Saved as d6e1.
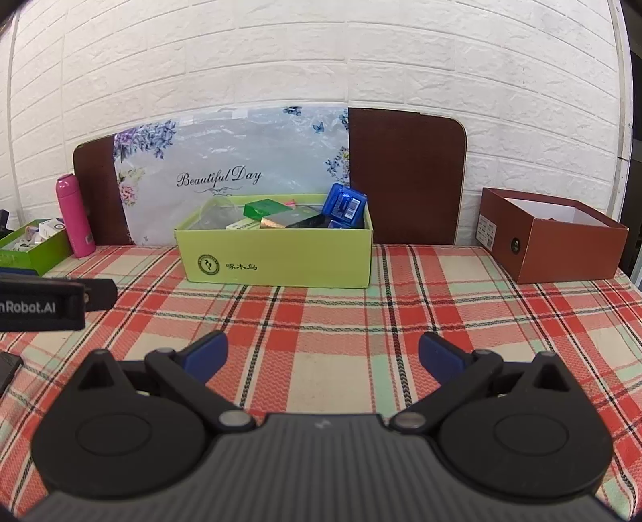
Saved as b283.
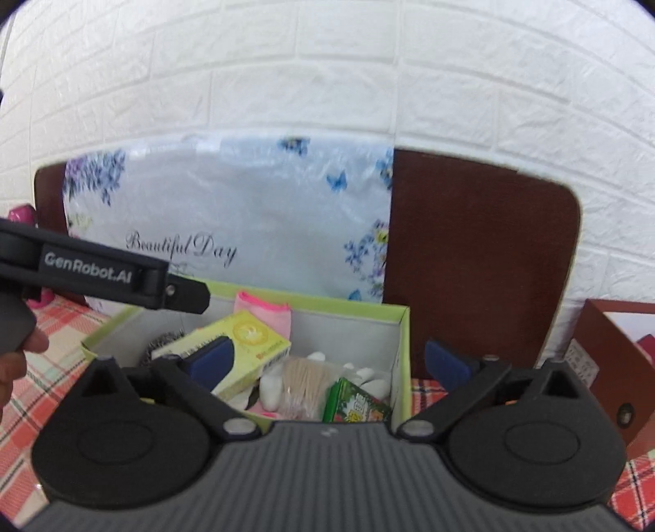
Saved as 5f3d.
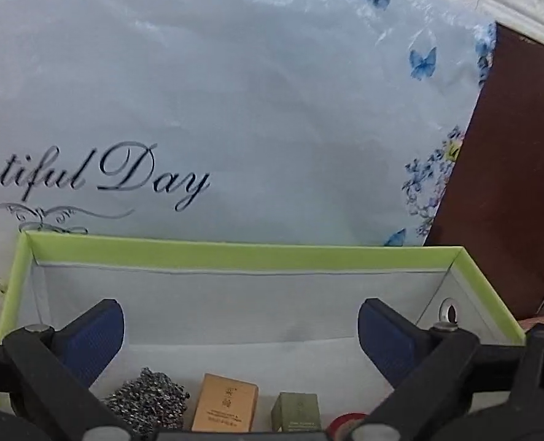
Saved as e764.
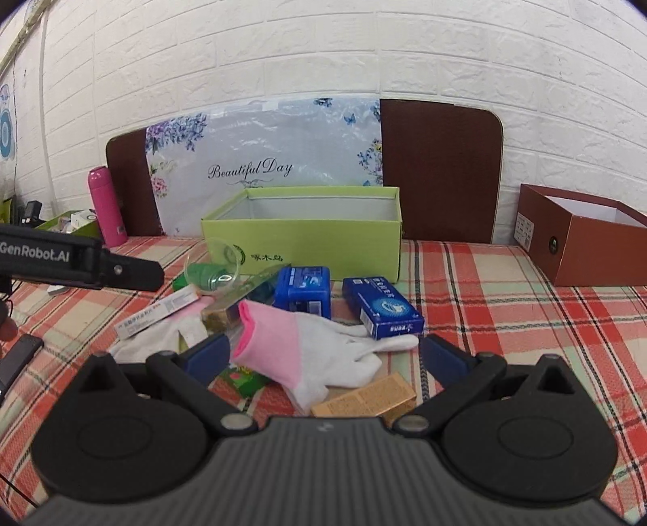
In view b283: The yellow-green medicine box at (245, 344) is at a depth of ten inches.
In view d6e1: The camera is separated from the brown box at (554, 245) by fourteen inches.
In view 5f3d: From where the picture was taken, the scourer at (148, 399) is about nine inches away.
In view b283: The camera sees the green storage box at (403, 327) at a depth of ten inches.
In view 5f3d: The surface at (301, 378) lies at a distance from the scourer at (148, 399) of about four inches.
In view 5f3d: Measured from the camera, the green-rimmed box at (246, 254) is ten inches away.
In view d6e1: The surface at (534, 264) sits fifteen inches from the camera.
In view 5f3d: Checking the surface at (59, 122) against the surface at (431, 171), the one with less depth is the surface at (59, 122).
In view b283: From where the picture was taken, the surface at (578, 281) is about eleven inches away.
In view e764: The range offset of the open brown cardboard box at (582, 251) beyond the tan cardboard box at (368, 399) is four inches.
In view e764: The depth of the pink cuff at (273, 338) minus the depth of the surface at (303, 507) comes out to eight inches.
